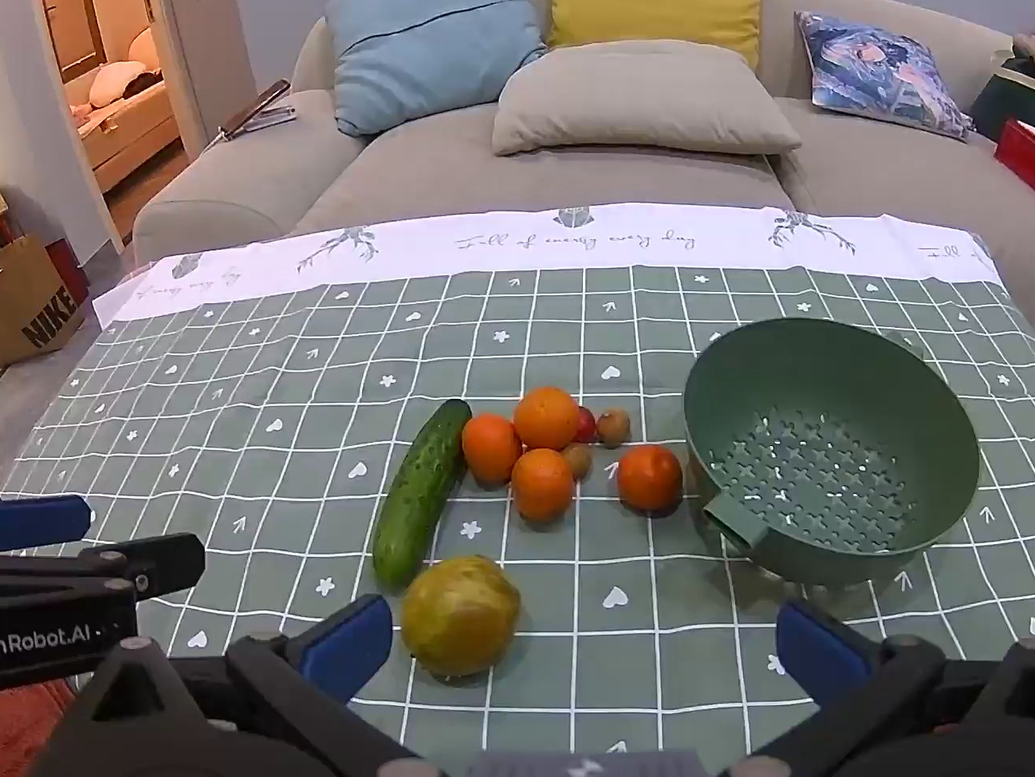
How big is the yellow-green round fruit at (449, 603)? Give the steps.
True size ≈ 6.2 cm
Opposite edges: (423, 571), (497, 662)
Size in pixels = sqrt((497 - 423)^2 + (662 - 571)^2) = 117 px
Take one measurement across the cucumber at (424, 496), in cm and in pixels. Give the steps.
True size ≈ 4.0 cm
Opposite edges: (391, 481), (446, 506)
Size in pixels = sqrt((446 - 391)^2 + (506 - 481)^2) = 60 px
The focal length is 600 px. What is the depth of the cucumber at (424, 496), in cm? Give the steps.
Depth = focal length * true size / size in pixels = 600 * 4.0 / 60 = 40.0 cm
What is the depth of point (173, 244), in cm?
73.8
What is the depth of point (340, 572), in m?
0.368
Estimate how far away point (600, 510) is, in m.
0.398
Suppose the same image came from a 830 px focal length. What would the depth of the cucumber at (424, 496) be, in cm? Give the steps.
Depth = focal length * true size / size in pixels = 830 * 4.0 / 60 = 55.3 cm
